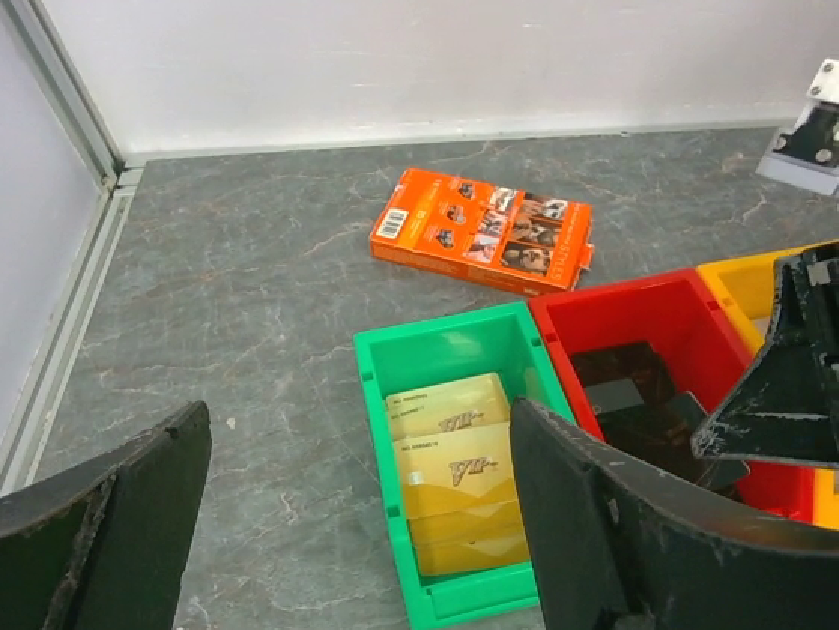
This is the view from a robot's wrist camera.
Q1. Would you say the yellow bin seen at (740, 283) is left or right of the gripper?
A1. Right, as far as I can tell.

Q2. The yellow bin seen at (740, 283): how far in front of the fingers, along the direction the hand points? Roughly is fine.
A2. 0.22m in the pointing direction.

